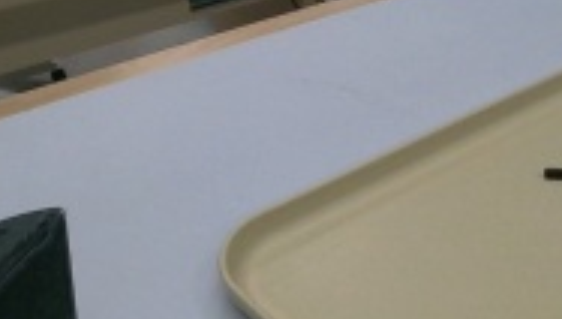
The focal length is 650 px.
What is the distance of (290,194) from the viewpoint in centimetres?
30.3

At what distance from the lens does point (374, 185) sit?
11.55 inches

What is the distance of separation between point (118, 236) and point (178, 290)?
0.168ft

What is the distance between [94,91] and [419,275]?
0.28 metres

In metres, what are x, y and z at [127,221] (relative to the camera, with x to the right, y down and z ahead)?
(-0.070, 0.028, 0.296)

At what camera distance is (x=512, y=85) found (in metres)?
0.38

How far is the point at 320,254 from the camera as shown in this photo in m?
0.26

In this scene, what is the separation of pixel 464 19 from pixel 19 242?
1.521 feet

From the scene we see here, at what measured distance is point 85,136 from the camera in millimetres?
382

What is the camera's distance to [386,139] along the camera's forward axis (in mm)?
339

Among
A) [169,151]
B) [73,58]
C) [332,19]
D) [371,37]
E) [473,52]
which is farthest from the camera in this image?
[73,58]

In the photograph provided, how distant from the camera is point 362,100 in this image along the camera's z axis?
1.263 ft

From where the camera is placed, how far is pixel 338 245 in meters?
0.26

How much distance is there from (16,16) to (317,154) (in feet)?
3.97

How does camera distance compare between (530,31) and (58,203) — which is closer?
(58,203)

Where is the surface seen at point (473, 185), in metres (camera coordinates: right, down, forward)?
(0.086, 0.012, 0.290)

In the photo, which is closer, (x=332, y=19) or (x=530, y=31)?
(x=530, y=31)

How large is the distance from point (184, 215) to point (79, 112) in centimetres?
15.3

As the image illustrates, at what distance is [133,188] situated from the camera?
12.65 inches

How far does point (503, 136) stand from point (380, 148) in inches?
2.42

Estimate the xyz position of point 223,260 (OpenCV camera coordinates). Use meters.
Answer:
(-0.021, 0.038, 0.241)

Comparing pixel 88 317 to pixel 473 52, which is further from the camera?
pixel 473 52

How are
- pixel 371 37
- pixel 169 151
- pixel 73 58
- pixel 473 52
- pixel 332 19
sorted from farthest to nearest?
pixel 73 58, pixel 332 19, pixel 371 37, pixel 473 52, pixel 169 151
